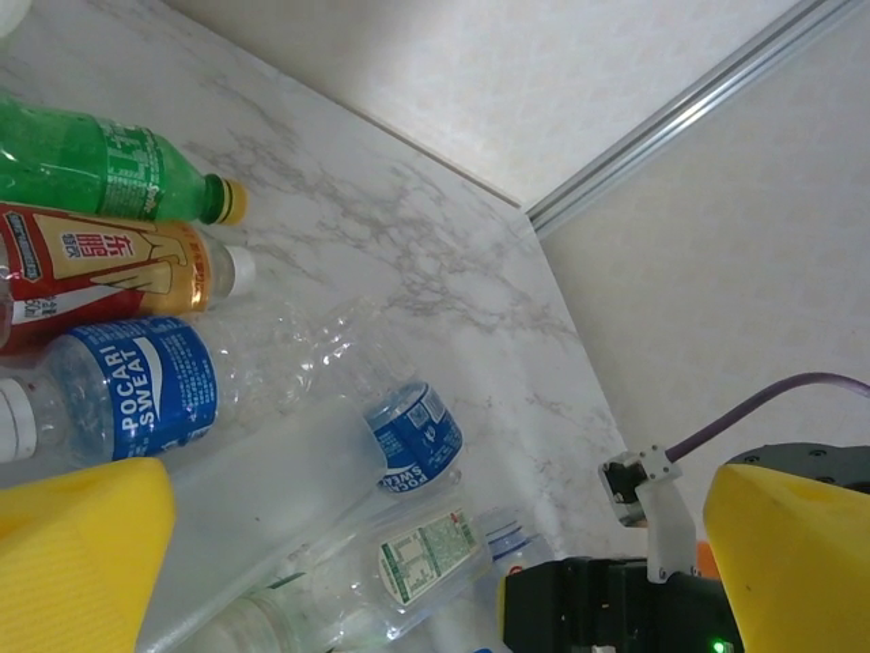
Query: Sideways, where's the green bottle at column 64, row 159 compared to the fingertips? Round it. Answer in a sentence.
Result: Measured left/right from the fingertips, the green bottle at column 64, row 159 sits 0.18m left.
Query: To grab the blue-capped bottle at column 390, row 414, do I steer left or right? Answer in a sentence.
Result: Relative to the end effector, the blue-capped bottle at column 390, row 414 falls on the left.
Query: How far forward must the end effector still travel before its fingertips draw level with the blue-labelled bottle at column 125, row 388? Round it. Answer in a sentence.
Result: The forward offset of the blue-labelled bottle at column 125, row 388 from the gripper's fingertips along the gripper's pointing direction is 0.10m.
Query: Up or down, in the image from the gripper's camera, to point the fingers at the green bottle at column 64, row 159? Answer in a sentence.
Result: For pointing at the green bottle at column 64, row 159, the required shift in the wrist image is up.
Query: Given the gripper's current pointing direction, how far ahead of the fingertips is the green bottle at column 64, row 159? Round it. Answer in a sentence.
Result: Only counting the approach direction, the green bottle at column 64, row 159 is forward of the fingertip plane by 0.18m.
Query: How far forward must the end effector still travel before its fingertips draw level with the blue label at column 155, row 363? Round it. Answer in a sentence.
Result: Depth-wise, along the approach, the blue label at column 155, row 363 lies in front of the fingers by 0.11m.
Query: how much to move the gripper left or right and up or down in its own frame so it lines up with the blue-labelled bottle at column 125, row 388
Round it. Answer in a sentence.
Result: Aligning the claw with the blue-labelled bottle at column 125, row 388 in the gripper's frame takes 0.12m left and 0.05m down.
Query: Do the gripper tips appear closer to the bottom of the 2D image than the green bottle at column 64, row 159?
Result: Yes.
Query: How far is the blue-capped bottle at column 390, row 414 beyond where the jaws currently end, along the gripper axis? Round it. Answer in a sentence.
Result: Projected onto the approach axis, the distance from the fingertips to the blue-capped bottle at column 390, row 414 comes to 0.19m.
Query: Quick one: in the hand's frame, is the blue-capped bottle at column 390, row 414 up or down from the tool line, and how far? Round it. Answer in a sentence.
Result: The TCP, moving up or down in the end effector's frame to center on the blue-capped bottle at column 390, row 414, needs to go 0.14m down.
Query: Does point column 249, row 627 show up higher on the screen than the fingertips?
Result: No.
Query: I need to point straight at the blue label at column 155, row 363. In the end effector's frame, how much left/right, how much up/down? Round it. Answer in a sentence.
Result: The alignment correction needed for the blue label at column 155, row 363 in the tool frame is 0.12m left and 0.05m down.
